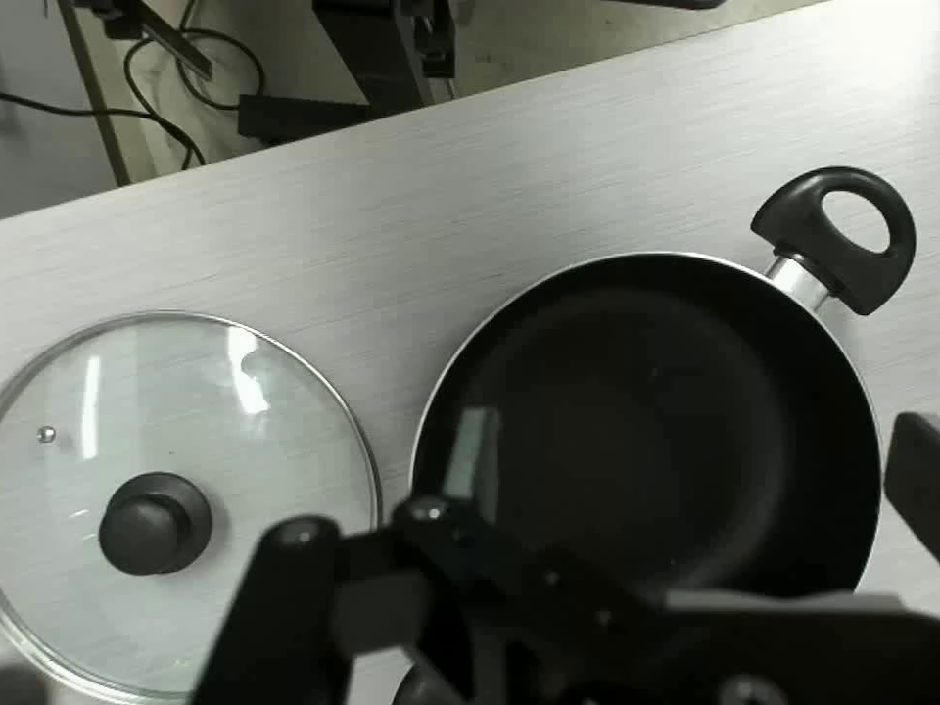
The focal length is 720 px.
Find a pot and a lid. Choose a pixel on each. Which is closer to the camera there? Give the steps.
Pot: pixel (633, 393), depth ≈ 45.4 cm
Lid: pixel (172, 500), depth ≈ 40.2 cm
Comparison: 40.2 < 45.4
Closer to the camera: lid
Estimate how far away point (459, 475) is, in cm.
12.8
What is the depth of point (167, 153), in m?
1.30
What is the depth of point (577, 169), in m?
0.46
